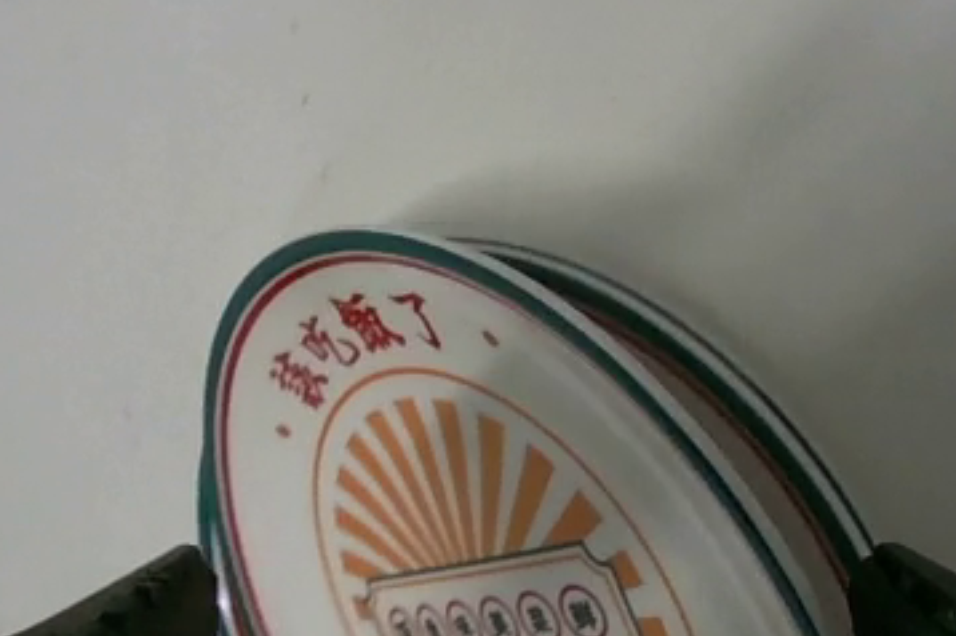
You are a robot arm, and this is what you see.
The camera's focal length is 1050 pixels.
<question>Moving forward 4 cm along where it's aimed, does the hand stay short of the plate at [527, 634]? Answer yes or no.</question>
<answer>no</answer>
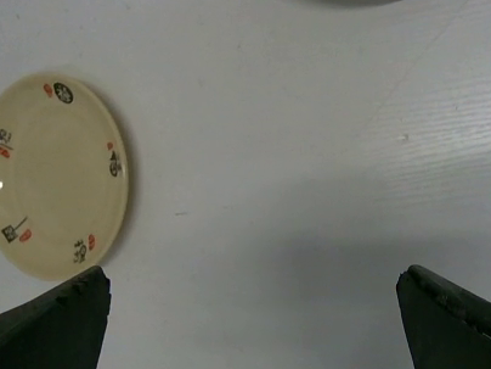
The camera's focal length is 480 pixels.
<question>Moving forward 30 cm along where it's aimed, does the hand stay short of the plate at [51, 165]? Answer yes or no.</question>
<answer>no</answer>
